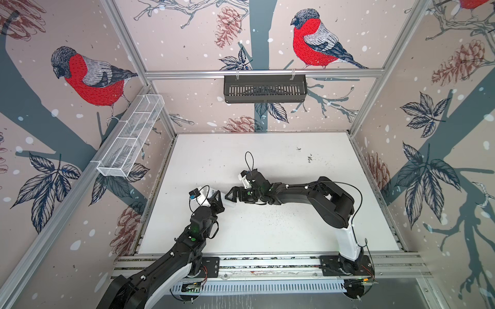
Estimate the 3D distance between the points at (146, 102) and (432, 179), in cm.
127.7
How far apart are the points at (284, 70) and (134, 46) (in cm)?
72.0
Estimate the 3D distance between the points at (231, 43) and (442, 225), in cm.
110.9
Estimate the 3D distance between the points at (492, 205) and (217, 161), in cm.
105.9
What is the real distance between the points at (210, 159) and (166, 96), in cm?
44.8
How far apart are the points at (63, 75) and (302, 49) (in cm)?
92.6
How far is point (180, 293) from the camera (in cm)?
70.3
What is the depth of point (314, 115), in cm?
121.1
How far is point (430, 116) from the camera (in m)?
0.696
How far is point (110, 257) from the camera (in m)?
0.752
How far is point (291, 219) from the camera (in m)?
0.875
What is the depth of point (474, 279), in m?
0.573
